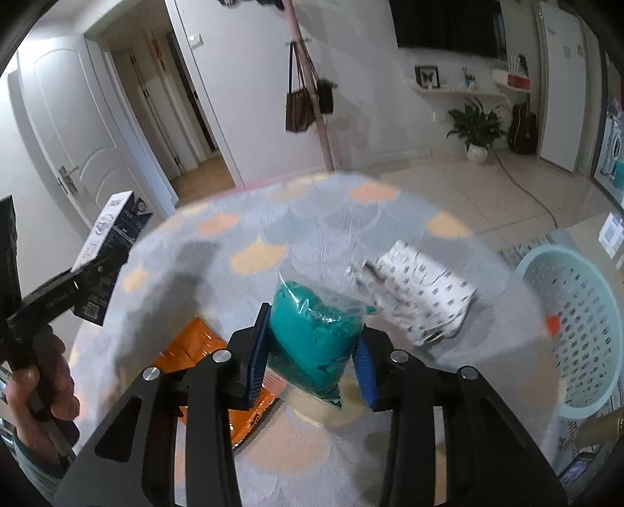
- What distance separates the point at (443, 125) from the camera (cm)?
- 147.8 cm
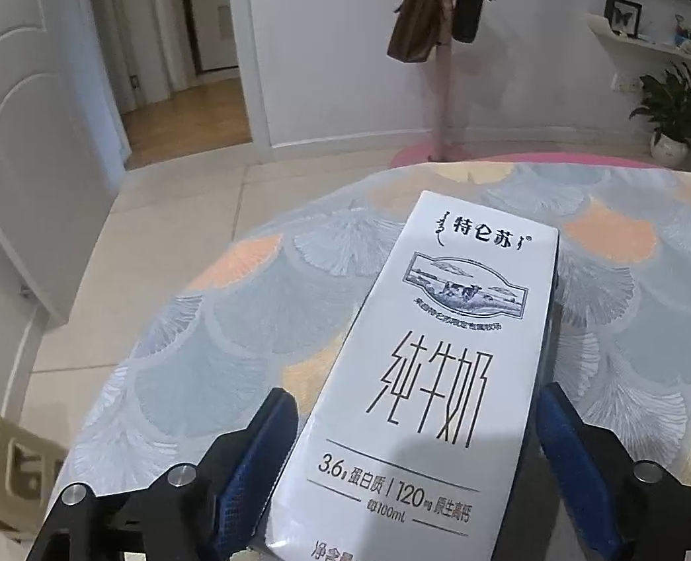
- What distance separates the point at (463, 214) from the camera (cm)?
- 14.1 cm
